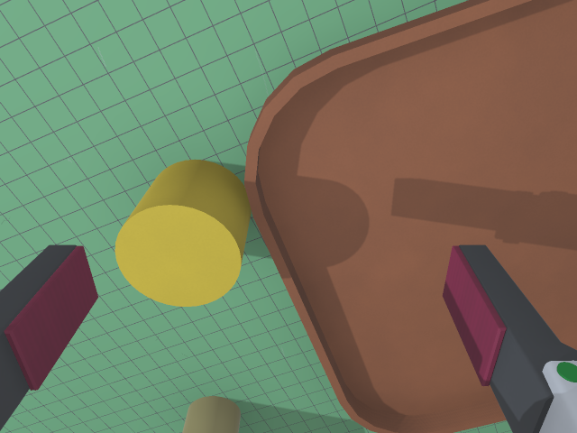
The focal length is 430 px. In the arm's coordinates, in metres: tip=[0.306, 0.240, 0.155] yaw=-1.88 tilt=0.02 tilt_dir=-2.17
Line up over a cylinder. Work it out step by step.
Cylinder: pixel (186, 234)
Where the gripper would land: (280, 162)
Offset right in the picture ≈ -0.037 m
Offset up in the picture ≈ -0.013 m
Picture right, in the arm's axes = (cos(yaw), sin(yaw)) = (cos(-1.88), sin(-1.88)) = (-0.304, -0.953)
Picture up, in the arm's axes = (-sin(yaw), cos(yaw)) = (0.953, -0.304)
Move = offset right × picture right + offset up × picture up = -0.037 × (-0.304, -0.953) + (-0.013) × (0.953, -0.304) = (-0.001, 0.039) m
Goal = tip + move = (0.306, 0.240) + (-0.001, 0.039) = (0.305, 0.279) m
Distance to move = √((-0.001)² + 0.039²) = 0.039 m
Already lined up (within 0.02 m)? 0.039 ≥ 0.02, so no
